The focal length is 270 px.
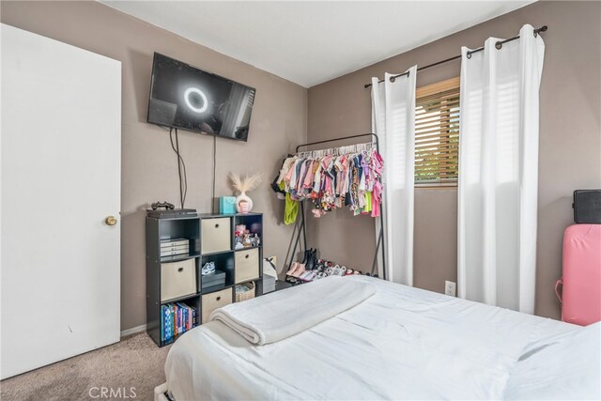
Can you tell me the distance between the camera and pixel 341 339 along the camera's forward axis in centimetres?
113

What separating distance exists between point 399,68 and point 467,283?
2.11 m

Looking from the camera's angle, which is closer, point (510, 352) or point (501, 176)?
point (510, 352)

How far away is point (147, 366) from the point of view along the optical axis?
175 cm

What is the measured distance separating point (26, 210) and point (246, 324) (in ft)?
5.33

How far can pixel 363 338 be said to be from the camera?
113cm

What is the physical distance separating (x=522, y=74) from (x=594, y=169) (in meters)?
0.78

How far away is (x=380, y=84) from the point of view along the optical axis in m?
2.77

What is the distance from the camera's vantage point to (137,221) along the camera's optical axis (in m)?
2.20

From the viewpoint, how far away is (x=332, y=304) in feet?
4.54

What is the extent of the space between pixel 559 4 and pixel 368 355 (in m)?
2.61

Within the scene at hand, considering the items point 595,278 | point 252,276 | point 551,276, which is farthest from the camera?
point 252,276

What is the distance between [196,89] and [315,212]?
164 cm

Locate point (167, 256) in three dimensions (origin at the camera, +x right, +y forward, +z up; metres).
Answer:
(-1.03, 2.08, -0.44)

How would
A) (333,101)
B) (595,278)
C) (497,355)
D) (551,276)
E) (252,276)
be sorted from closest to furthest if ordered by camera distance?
1. (497,355)
2. (595,278)
3. (551,276)
4. (252,276)
5. (333,101)

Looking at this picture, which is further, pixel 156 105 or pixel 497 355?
pixel 156 105

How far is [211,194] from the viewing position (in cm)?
267

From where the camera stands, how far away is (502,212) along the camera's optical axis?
2.03 m

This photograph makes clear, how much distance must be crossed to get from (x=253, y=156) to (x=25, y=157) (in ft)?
5.93

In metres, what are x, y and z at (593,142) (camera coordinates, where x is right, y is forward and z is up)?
(1.90, 1.73, 0.38)

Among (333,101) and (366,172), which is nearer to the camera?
(366,172)

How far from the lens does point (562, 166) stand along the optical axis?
1844 mm

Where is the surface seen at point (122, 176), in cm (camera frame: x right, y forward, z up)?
(-141, 212, 19)
